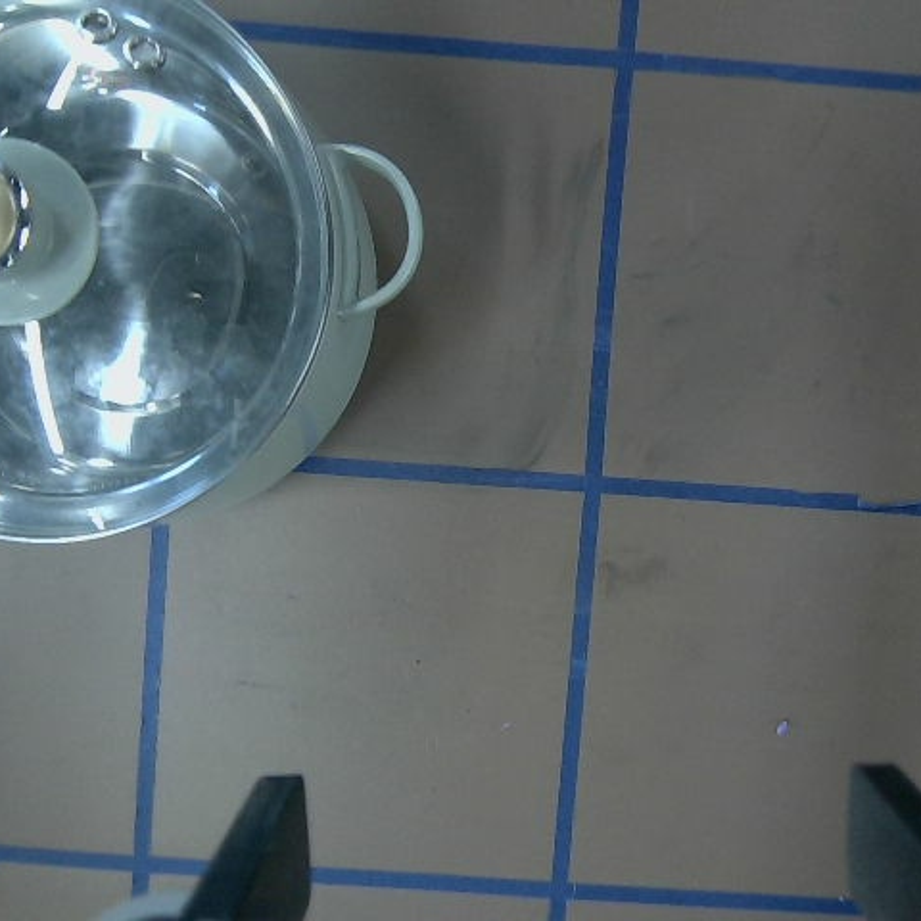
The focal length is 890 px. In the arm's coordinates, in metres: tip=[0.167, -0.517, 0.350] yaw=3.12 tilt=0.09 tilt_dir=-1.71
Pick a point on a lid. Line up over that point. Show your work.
Lid: at (33, 229)
Where the gripper would land: (522, 560)
Gap right in the image ≈ -0.175 m
Gap up in the image ≈ 0.143 m
Image right, in the arm's axes = (cos(yaw), sin(yaw)) = (cos(3.12), sin(3.12)) = (-1.000, 0.022)
Image up, in the arm's axes = (-sin(yaw), cos(yaw)) = (-0.022, -1.000)
Move = gap right × image right + gap up × image up = -0.175 × (-1.000, 0.022) + 0.143 × (-0.022, -1.000) = (0.172, -0.147) m
New position = tip + move = (0.167, -0.517) + (0.172, -0.147) = (0.339, -0.664) m
Length of the move = √(0.172² + (-0.147)²) = 0.226 m
Lined up already (within 0.02 m)? 0.226 ≥ 0.02, so no
